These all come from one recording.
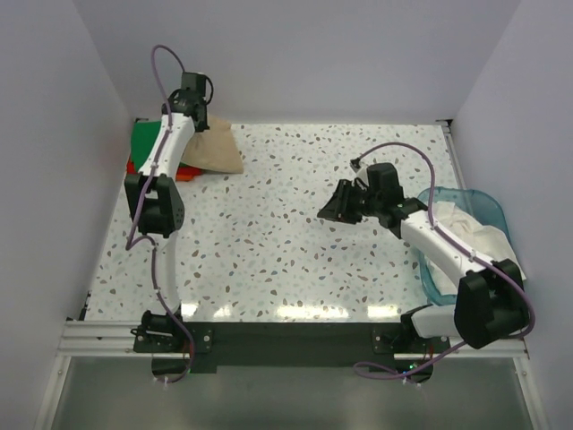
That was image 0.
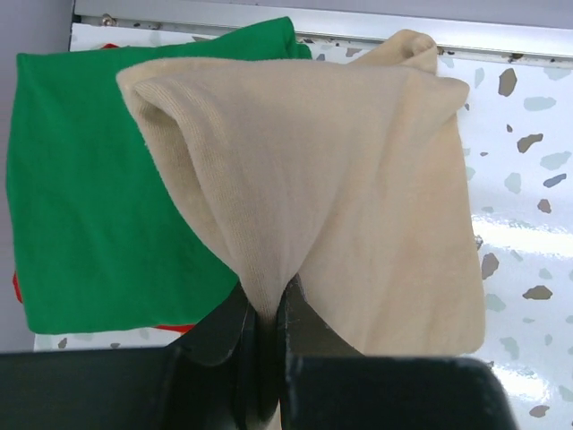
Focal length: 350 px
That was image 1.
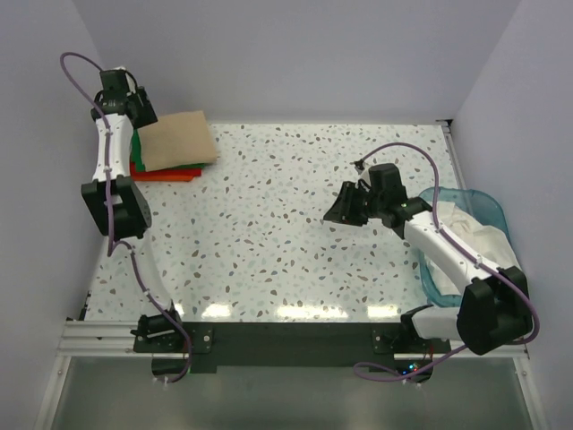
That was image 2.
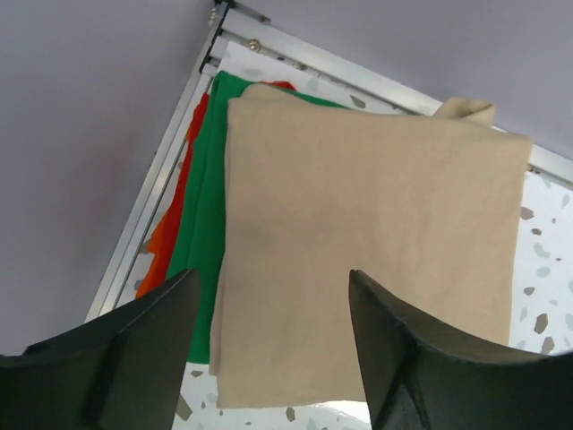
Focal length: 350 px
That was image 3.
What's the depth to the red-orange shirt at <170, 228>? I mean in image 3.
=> approx. 265 mm
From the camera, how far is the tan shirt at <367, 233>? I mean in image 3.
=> approx. 245 mm
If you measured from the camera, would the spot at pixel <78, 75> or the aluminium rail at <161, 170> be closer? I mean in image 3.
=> the spot at pixel <78, 75>
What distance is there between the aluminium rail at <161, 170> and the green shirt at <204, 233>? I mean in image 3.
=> approx. 114 mm
